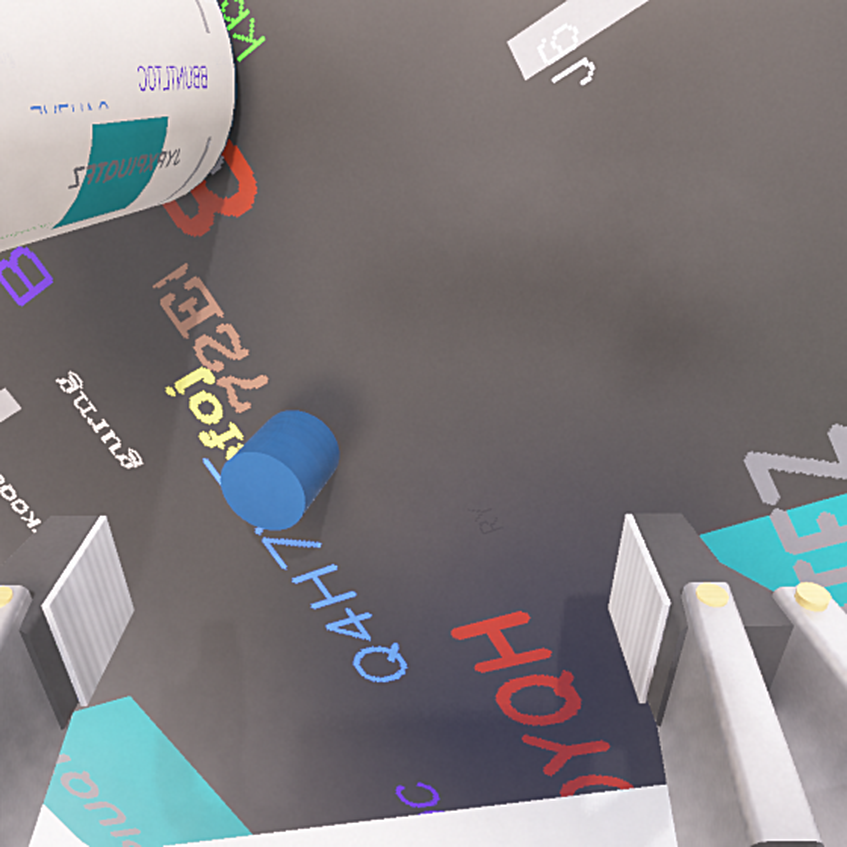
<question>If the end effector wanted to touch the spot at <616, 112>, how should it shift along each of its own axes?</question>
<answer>Right: 52 millimetres, up: 72 millimetres, forward: 61 millimetres.</answer>
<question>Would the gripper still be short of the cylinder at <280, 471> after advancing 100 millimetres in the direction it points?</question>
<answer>Nope.</answer>
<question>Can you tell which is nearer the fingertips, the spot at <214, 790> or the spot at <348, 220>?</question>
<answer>The spot at <348, 220>.</answer>
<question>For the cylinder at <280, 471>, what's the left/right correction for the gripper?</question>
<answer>Left: 28 millimetres.</answer>
